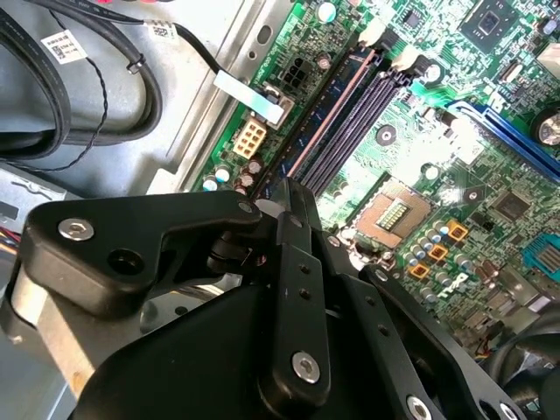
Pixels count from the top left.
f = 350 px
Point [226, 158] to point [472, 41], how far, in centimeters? 14.3 centimeters
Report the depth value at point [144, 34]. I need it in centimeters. 17.6 centimeters
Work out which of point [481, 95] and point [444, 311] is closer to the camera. point [481, 95]
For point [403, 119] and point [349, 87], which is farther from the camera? point [403, 119]
